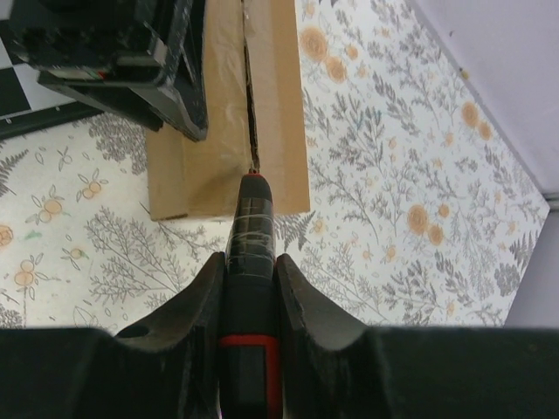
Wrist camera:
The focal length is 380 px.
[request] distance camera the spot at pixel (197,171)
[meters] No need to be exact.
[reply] 0.24
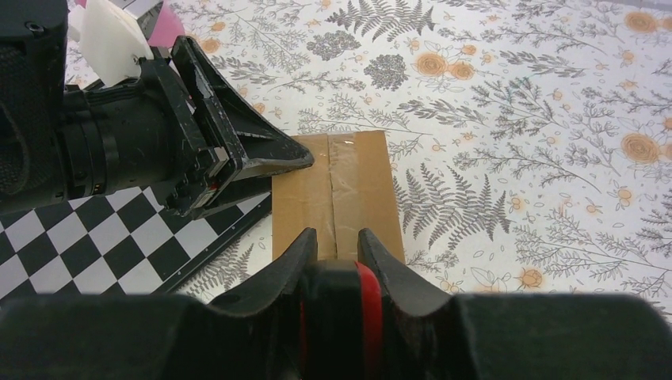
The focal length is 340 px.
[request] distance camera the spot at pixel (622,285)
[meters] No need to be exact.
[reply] 0.34
